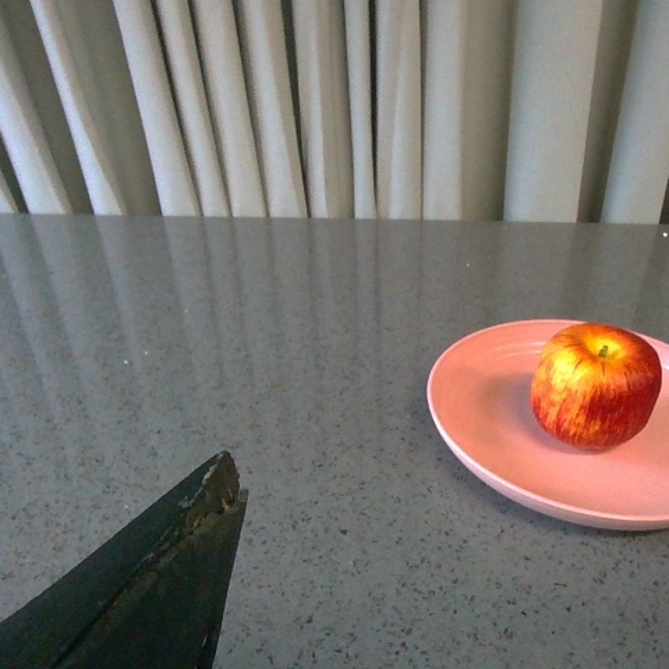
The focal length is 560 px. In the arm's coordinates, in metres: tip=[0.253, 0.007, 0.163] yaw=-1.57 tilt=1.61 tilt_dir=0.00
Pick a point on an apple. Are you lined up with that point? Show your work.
Apple: at (595, 385)
Spot straight below the gripper: below the image
Gap right in the image ~ 0.092 m
Gap up in the image ~ 0.168 m
Image right, in the arm's axes = (cos(yaw), sin(yaw)) = (cos(-1.57), sin(-1.57)) = (0.001, -1.000)
Image up, in the arm's axes = (-sin(yaw), cos(yaw)) = (1.000, 0.001)
Move = gap right * image right + gap up * image up = 0.092 * (0.001, -1.000) + 0.168 * (1.000, 0.001) = (0.168, -0.092) m
Target = tip + move = (0.253, 0.007) + (0.168, -0.092) = (0.421, -0.085) m
Length of the move = sqrt(0.168**2 + (-0.092)**2) = 0.192 m
Lined up (within 0.02 m)? 0.192 >= 0.02, so no
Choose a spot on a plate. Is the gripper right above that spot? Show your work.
Plate: at (496, 439)
Spot straight below the gripper: below the image
Gap right in the image ~ 0.049 m
Gap up in the image ~ 0.192 m
Image right, in the arm's axes = (cos(yaw), sin(yaw)) = (cos(-1.57), sin(-1.57)) = (0.001, -1.000)
Image up, in the arm's axes = (-sin(yaw), cos(yaw)) = (1.000, 0.001)
Move = gap right * image right + gap up * image up = 0.049 * (0.001, -1.000) + 0.192 * (1.000, 0.001) = (0.192, -0.049) m
Target = tip + move = (0.253, 0.007) + (0.192, -0.049) = (0.445, -0.042) m
Length of the move = sqrt(0.192**2 + (-0.049)**2) = 0.198 m
Lined up (within 0.02 m)? 0.198 >= 0.02, so no
